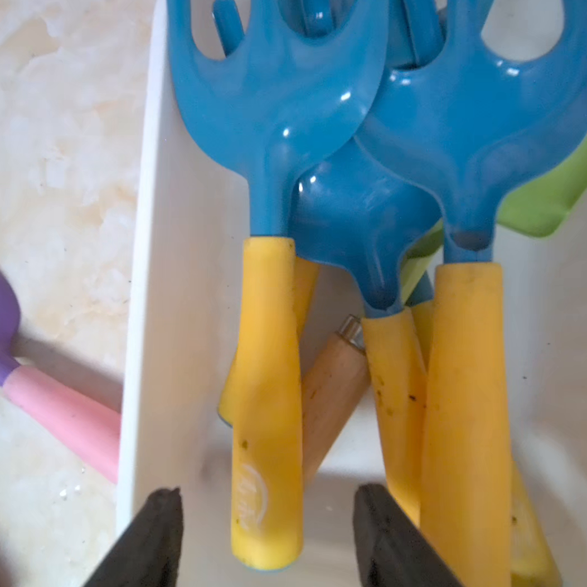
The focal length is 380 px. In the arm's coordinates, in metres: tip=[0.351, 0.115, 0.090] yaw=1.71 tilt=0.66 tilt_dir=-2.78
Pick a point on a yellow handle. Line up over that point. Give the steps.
Yellow handle: pixel (266, 452)
Spot straight below the gripper: (277, 490)
Offset right in the image ≈ -0.003 m
Offset up in the image ≈ 0.012 m
Image right, in the arm's axes = (cos(yaw), sin(yaw)) = (cos(1.71), sin(1.71)) = (-0.139, 0.990)
Image up, in the arm's axes = (-sin(yaw), cos(yaw)) = (-0.990, -0.139)
Move = offset right * image right + offset up * image up = -0.003 * (-0.139, 0.990) + 0.012 * (-0.990, -0.139) = (-0.011, -0.005) m
Target = tip + move = (0.351, 0.115) + (-0.011, -0.005) = (0.340, 0.110) m
Distance to move = sqrt((-0.011)^2 + (-0.005)^2) = 0.012 m
Lined up to begin with (within 0.02 m)? 0.012 < 0.02, so yes
